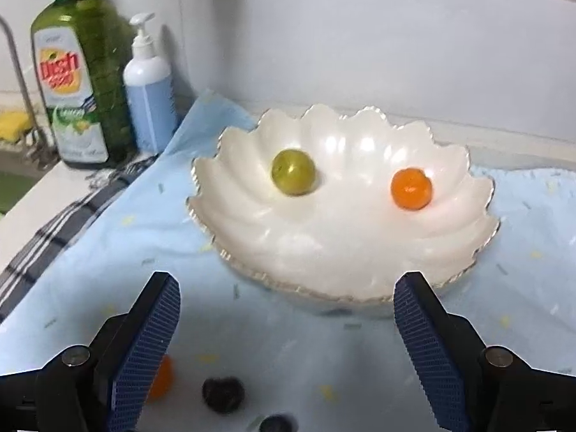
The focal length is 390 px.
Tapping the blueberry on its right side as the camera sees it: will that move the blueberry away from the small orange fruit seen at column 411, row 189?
Yes.

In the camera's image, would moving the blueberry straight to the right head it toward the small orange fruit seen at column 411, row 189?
Yes.

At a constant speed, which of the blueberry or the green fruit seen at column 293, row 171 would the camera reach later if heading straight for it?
The green fruit.

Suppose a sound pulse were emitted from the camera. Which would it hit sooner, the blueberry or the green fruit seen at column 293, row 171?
The blueberry.

